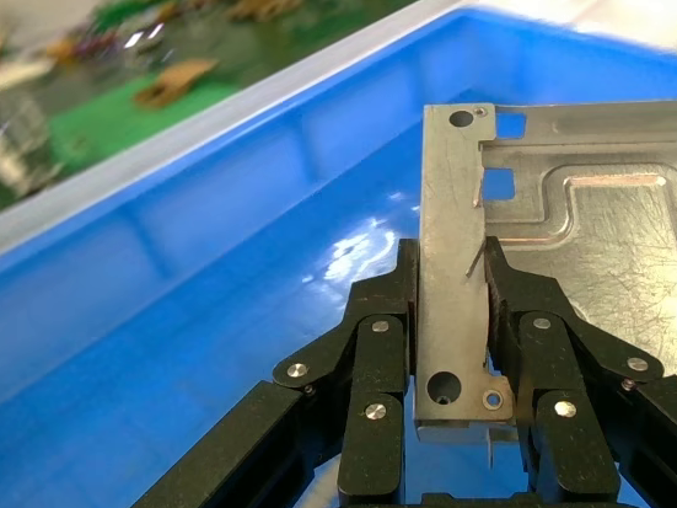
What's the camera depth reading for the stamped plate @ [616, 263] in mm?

169

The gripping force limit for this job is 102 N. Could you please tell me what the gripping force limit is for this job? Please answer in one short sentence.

The gripping force limit for this job is 102 N.

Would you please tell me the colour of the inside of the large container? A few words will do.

Bright blue

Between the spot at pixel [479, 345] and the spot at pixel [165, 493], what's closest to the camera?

spot at pixel [165, 493]

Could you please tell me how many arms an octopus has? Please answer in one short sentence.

An octopus has eight arms.

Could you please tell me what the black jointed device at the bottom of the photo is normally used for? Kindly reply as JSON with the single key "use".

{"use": "gripping and holding objects"}

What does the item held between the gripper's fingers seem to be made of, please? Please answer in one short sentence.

It seems to be made of metal.

